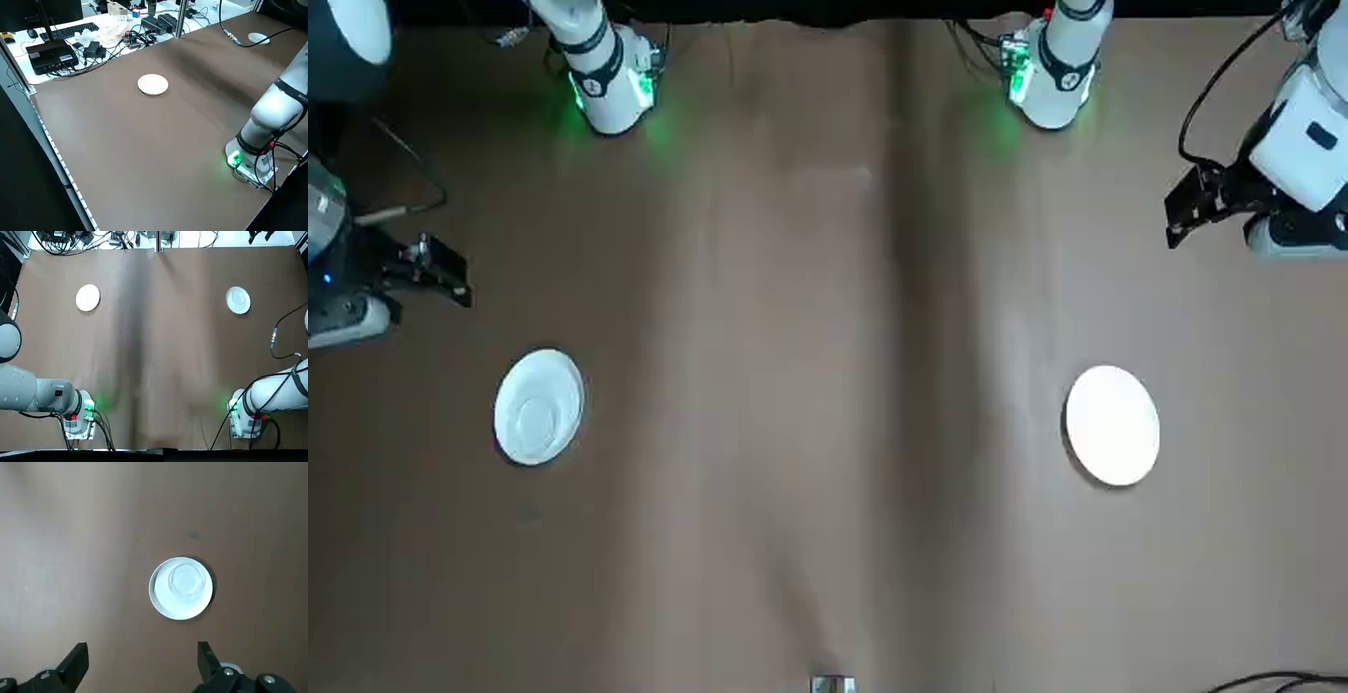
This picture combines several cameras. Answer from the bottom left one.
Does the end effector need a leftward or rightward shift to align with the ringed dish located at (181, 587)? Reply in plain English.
The ringed dish located at (181, 587) lies to the gripper's right.
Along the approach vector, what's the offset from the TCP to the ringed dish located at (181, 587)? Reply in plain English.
In the pointing direction, the distance still to close between the jaws and the ringed dish located at (181, 587) is 400 mm.
